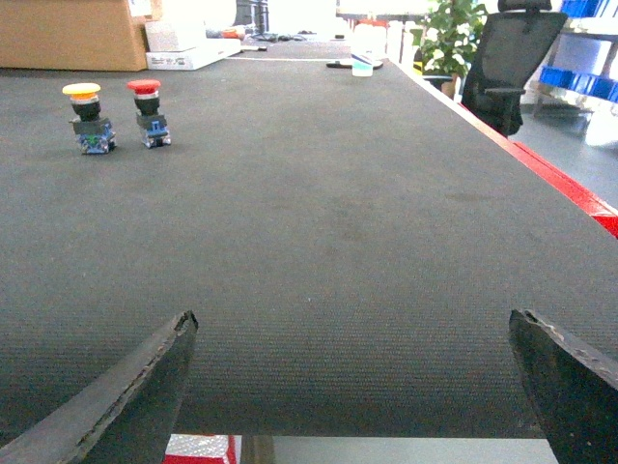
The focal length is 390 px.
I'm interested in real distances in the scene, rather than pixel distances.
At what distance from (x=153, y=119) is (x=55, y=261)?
268 millimetres

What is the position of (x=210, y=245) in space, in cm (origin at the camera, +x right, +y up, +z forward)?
(-8.2, -0.4, 30.1)

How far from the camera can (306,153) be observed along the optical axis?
0.493 metres

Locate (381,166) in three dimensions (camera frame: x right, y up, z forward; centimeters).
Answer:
(7.7, 8.6, 45.4)

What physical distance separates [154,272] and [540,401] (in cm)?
24.6

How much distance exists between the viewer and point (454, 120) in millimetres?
660

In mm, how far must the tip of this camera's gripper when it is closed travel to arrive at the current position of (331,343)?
135

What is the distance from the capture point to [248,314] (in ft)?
0.786

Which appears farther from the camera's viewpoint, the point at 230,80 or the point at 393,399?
the point at 230,80

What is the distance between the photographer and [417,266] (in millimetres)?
280

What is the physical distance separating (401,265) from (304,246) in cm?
7.4

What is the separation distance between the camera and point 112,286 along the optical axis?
0.853ft

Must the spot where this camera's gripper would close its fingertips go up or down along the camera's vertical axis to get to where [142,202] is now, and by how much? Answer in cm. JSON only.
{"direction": "up", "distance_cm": 5.8}

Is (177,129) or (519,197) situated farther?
(177,129)

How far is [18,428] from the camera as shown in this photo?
0.708 feet

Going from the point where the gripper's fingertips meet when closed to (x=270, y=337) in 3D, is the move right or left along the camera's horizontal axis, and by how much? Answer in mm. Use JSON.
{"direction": "left", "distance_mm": 36}

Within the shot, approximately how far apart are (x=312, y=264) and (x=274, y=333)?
66mm

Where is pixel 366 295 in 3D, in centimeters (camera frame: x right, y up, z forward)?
(3.3, -3.6, 25.3)

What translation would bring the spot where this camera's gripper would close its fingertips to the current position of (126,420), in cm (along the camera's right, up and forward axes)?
(-4.3, -0.9, -3.2)

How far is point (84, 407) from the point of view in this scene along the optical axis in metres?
0.067

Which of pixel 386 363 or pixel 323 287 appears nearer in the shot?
pixel 386 363

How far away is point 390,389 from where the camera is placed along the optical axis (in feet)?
0.735

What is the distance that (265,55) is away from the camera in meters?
1.474

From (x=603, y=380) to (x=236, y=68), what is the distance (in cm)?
126.0

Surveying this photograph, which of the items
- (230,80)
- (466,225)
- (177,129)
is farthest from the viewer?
(230,80)

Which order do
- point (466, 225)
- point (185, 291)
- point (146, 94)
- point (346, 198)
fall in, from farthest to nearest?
point (146, 94) → point (346, 198) → point (466, 225) → point (185, 291)

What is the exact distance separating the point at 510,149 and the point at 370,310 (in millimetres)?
398
